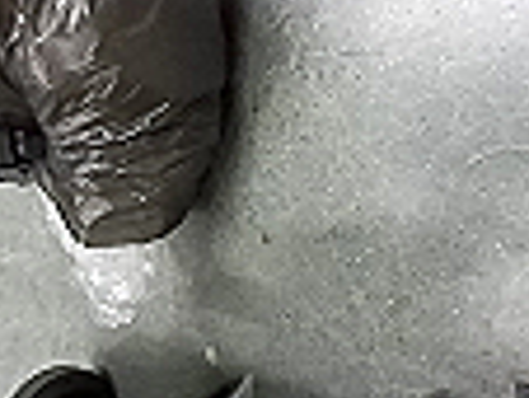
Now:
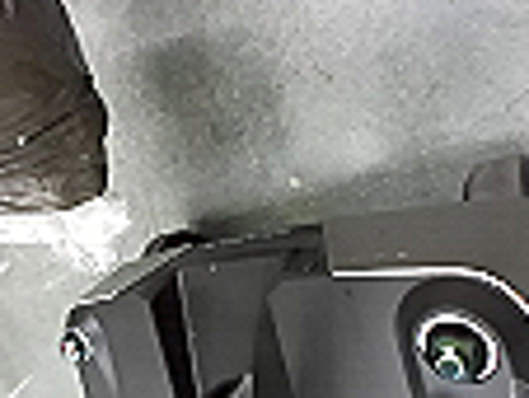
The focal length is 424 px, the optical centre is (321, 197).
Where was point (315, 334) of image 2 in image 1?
out of view
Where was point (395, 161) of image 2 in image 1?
[335, 385]
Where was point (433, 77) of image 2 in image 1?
[402, 288]
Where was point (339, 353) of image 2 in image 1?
out of view
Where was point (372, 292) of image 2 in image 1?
out of view
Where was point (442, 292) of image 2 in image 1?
out of view
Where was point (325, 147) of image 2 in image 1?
[250, 327]
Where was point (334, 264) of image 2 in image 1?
out of view
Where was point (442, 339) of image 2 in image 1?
out of view
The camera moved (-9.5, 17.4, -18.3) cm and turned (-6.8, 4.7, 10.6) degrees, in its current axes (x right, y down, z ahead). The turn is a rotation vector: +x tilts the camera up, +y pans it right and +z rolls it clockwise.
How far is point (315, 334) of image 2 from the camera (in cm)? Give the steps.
Same point in image 1: out of view, so can't triangulate
Depth by eye ≈ 37.3 cm
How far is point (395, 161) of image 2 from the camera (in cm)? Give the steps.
Same point in image 1: (335, 385)
Lens distortion: small
With the camera's turn undone = (335, 385) rotated by (6.8, -4.7, -10.6) degrees = (329, 325)
Parallax in y = 325 − 161 = 164 px
Pixels from centre = 325 − 197 = 128 px
Depth = (focal length × move down − pixels from centre × move ahead) ÷ parallax = (424 × 17.4 − 128 × (-18.3)) ÷ 164 = (7377.6 − (-2342.4)) ÷ 164 = 9720 ÷ 164 = 59.3 cm
